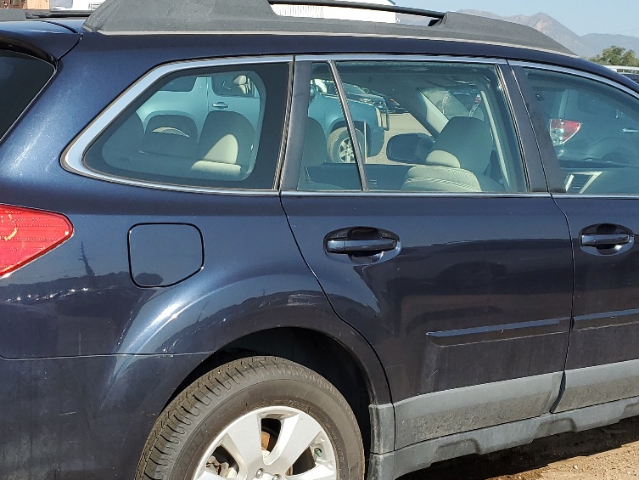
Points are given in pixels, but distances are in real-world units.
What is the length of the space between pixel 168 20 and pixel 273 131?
18.5 inches

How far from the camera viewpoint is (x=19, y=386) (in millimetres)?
2839

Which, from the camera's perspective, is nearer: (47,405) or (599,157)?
(47,405)

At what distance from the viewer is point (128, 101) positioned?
3.15m

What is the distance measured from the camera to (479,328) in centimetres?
369

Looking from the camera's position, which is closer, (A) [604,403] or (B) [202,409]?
(B) [202,409]

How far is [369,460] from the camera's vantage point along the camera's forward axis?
359 cm

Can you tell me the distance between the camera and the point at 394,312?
11.3 feet

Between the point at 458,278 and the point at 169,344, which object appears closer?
the point at 169,344

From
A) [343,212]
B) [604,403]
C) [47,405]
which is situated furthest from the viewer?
[604,403]

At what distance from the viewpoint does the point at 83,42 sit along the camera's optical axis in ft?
10.4

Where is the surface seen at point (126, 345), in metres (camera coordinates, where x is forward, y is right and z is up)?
(2.95, -0.54, -0.29)

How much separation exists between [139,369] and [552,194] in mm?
1787

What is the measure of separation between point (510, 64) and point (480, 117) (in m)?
0.26

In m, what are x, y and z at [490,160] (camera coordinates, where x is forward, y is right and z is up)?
(3.93, 0.63, 0.29)

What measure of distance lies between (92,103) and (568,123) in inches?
72.9

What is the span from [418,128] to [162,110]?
1057 mm

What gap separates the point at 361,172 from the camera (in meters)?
3.58

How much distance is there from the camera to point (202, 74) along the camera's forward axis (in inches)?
131

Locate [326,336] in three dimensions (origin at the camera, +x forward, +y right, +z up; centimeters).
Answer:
(338, 2, -30)

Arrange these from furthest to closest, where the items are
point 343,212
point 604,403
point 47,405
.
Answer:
point 604,403 → point 343,212 → point 47,405

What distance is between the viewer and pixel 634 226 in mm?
4138

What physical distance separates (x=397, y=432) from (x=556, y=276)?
2.75 ft
